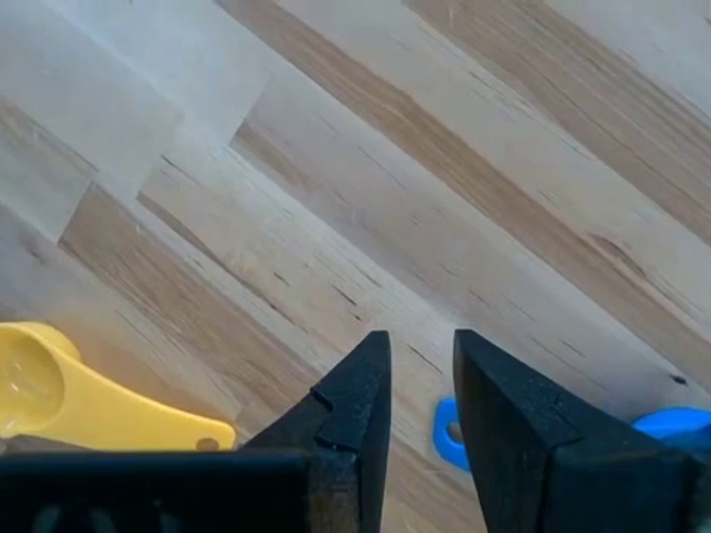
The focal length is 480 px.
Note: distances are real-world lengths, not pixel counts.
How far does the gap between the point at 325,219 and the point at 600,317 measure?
0.12 metres

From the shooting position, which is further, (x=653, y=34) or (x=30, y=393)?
(x=30, y=393)

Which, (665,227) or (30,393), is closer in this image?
(665,227)

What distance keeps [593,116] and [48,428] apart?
0.27m

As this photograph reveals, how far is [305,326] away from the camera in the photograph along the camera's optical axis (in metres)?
0.22

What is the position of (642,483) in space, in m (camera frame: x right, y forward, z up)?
(0.026, 0.042, -0.020)

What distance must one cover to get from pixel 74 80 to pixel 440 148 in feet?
0.54

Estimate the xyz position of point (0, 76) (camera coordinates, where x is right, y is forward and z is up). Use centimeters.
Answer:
(-16.0, 22.4, 8.6)

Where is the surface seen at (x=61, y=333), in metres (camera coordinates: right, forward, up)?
(-0.140, 0.235, -0.032)

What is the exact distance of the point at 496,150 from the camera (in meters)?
0.19

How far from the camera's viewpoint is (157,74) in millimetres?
209

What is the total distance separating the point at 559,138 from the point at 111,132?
19.1 cm

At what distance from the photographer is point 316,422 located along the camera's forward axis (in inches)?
2.51

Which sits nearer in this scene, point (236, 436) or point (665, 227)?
point (665, 227)

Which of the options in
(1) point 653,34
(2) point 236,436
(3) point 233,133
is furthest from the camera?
(2) point 236,436

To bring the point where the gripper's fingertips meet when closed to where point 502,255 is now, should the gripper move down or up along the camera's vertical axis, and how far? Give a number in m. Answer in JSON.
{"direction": "up", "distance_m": 0.023}

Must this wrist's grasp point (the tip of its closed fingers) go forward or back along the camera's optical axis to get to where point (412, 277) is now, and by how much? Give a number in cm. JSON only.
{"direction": "forward", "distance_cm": 9.6}

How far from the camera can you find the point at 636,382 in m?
0.19

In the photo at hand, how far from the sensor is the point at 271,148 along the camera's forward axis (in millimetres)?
206

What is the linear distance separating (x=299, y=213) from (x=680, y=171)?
152 millimetres

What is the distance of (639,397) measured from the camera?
0.638ft

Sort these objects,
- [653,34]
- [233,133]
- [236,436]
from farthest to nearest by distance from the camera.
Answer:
[236,436], [233,133], [653,34]

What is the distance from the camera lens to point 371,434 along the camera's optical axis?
2.51 inches

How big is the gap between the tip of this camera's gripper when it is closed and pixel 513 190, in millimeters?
105

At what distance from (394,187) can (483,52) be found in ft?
0.20

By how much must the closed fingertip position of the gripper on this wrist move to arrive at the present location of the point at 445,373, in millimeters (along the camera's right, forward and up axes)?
(23, 101, -29)

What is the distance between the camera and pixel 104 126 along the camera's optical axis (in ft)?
0.72
